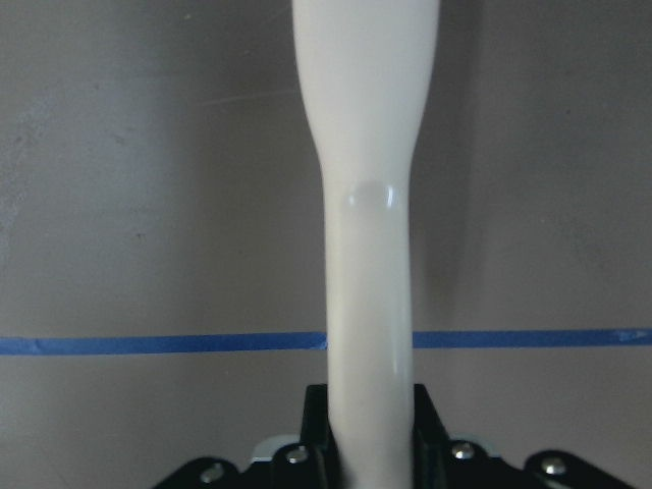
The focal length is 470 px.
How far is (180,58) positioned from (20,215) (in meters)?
0.106

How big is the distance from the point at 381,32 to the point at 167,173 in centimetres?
13.2

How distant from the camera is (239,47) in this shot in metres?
0.195

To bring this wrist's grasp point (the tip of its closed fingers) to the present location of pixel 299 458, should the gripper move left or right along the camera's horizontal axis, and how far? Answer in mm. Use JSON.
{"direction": "left", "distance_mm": 19}

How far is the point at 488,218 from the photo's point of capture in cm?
22.0

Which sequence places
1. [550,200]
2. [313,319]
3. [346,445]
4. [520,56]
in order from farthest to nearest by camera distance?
1. [313,319]
2. [550,200]
3. [520,56]
4. [346,445]

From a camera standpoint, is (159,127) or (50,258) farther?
(50,258)

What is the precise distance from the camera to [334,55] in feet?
0.375

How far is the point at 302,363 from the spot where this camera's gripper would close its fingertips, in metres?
0.090

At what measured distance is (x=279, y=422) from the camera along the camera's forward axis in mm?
259

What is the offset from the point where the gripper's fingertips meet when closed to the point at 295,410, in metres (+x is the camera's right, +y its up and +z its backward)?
(-0.030, -0.031, -0.096)

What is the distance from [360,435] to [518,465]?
192 millimetres

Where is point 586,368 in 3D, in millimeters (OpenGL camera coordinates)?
(135, -64, -247)

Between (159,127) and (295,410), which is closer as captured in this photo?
(159,127)

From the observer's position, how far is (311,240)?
22.4 cm

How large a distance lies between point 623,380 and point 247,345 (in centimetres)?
20.0

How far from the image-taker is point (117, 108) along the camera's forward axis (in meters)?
0.203

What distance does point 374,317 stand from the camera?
0.394 feet

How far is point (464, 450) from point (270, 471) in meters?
0.046

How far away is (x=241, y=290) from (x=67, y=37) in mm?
132

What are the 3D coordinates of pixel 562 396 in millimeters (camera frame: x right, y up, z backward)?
(126, -81, -253)

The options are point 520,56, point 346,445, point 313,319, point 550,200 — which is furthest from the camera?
point 313,319

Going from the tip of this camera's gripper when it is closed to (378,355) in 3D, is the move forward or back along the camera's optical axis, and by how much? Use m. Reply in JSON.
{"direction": "back", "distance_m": 0.040}

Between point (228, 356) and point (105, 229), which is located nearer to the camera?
point (105, 229)

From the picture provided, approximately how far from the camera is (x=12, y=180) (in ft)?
0.703

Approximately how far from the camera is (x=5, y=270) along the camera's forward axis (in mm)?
229

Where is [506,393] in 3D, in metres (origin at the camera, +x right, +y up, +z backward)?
(0.095, -0.079, -0.253)
